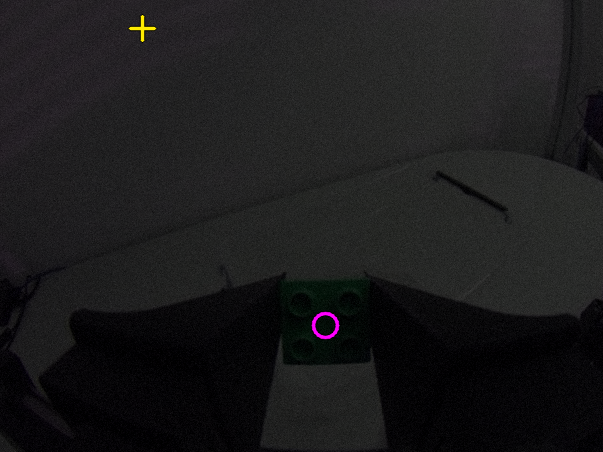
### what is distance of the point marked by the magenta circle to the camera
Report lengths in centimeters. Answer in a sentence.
The camera is separated from the point marked by the magenta circle by 9.8 cm.

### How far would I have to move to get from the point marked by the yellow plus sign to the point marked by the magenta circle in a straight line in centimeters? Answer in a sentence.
The real-world distance between the point marked by the yellow plus sign and the point marked by the magenta circle is approximately 56.1 cm.

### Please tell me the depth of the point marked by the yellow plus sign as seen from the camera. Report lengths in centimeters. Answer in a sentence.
The camera sees the point marked by the yellow plus sign at a depth of 37.7 cm.

